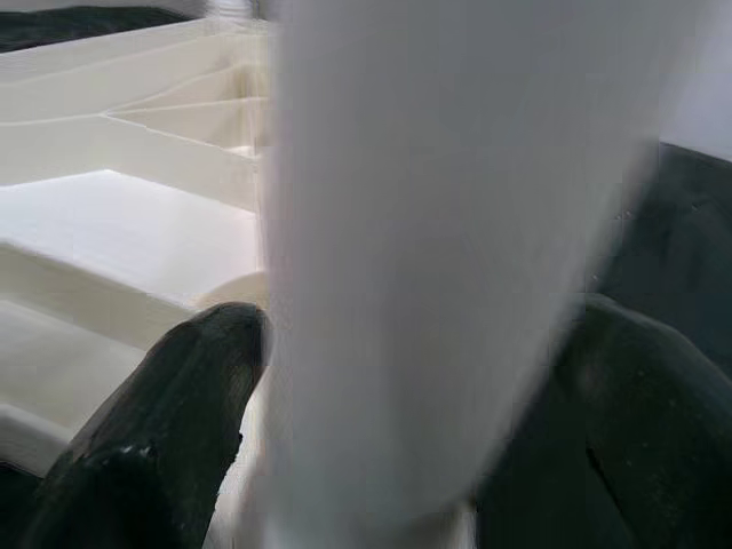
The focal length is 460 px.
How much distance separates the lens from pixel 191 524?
62 millimetres

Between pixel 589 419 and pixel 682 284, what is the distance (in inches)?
8.95

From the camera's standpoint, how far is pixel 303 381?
2.99 inches

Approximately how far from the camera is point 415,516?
0.080 m

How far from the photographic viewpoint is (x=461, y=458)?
0.076 metres

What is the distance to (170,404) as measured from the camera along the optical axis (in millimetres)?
63

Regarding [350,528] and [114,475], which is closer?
[114,475]

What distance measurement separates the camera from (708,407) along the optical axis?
6.0cm

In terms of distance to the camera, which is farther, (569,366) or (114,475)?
(569,366)

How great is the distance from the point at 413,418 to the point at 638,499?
3.4 centimetres

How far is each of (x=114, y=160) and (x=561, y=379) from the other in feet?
0.866

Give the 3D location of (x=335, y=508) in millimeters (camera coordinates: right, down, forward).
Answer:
(-5, 42, 81)

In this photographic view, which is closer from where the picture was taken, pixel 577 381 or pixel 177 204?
pixel 577 381

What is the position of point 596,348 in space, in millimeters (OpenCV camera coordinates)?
(38, 13, 77)

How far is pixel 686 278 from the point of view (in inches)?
10.38

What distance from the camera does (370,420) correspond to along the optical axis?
7.0cm

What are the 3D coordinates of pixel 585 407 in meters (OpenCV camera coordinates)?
(0.037, 0.024, 0.078)

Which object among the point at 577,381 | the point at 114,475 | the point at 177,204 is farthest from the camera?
the point at 177,204

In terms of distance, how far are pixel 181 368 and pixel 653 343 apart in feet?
0.233

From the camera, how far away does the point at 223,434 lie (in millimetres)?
72

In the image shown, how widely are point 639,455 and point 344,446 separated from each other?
0.144 ft

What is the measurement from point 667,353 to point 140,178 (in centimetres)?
26.3

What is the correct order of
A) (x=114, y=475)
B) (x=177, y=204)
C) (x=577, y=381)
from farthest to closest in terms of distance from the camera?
1. (x=177, y=204)
2. (x=577, y=381)
3. (x=114, y=475)
